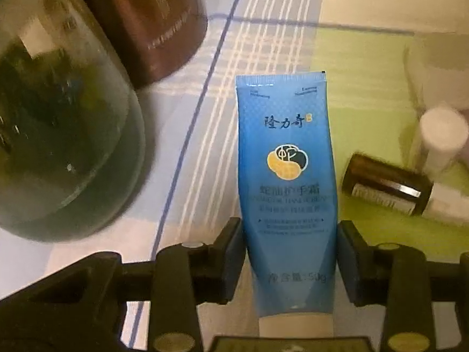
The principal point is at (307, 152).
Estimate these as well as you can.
Determine the 3D coordinates of the blue tube in the camera frame, defined as x right, y down, z forward, and express them in inches.
0.0, 1.0, 5.8
